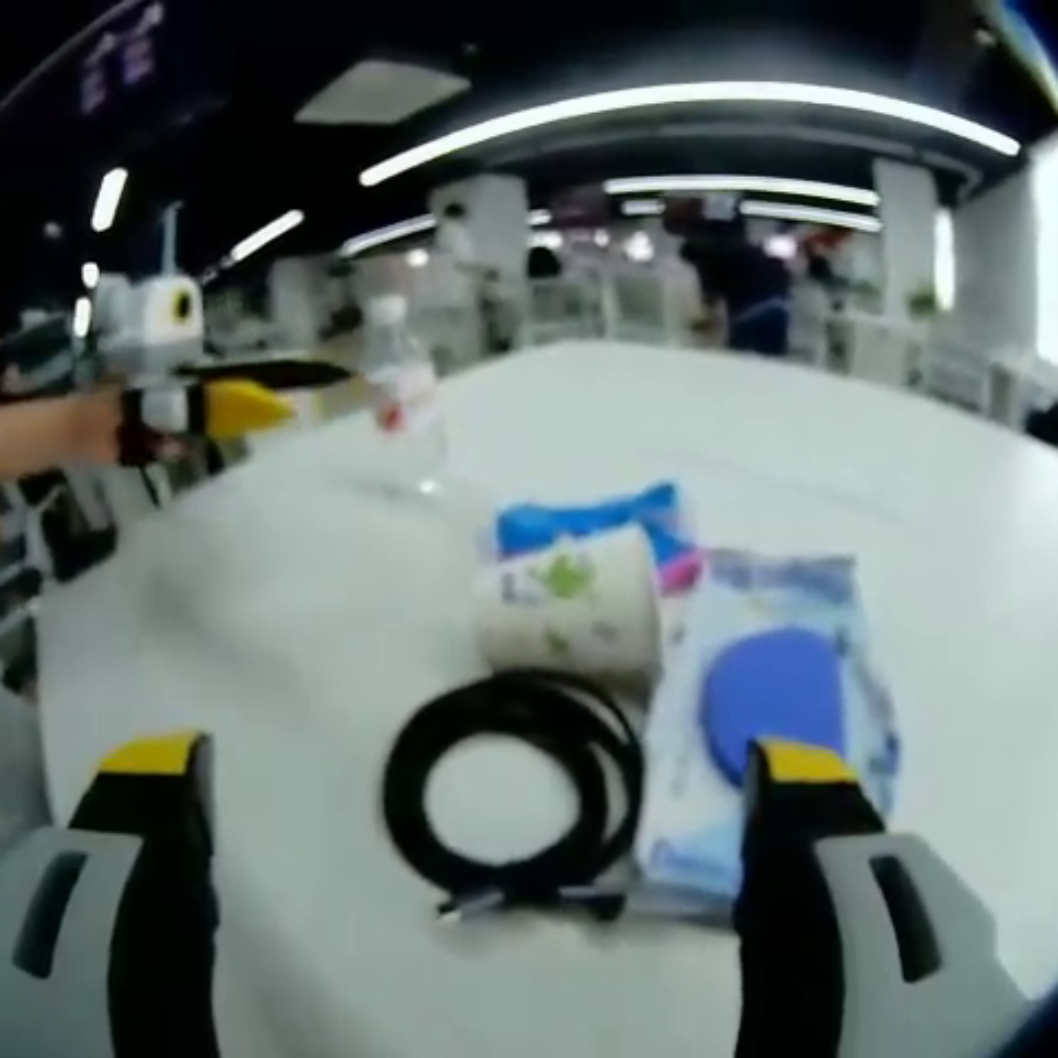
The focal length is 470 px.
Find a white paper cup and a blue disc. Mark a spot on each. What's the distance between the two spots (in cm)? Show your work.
White paper cup: at (574, 607), depth ~ 19.5 cm
Blue disc: at (770, 684), depth ~ 17.9 cm
Difference in the image plane ~ 10.4 cm
Depth difference = 19.5 - 17.9 = 1.6 cm
Total distance = sqrt(difference in the image plane**2 + depth difference**2) = sqrt(10.4**2 + 1.6**2) = 10.5 cm
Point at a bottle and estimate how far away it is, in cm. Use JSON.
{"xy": [397, 364], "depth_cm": 36.9}
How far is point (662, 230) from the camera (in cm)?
251.1
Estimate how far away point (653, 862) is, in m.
0.117
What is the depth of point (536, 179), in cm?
345.4
